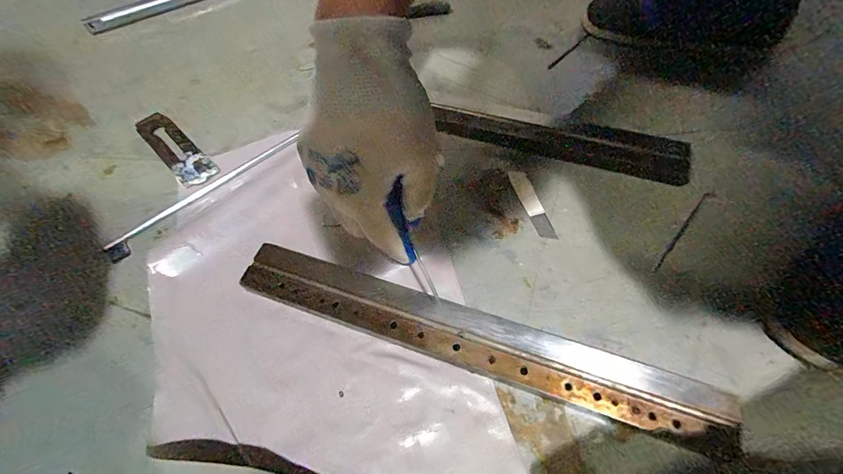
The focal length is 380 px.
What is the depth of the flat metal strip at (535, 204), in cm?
42.9
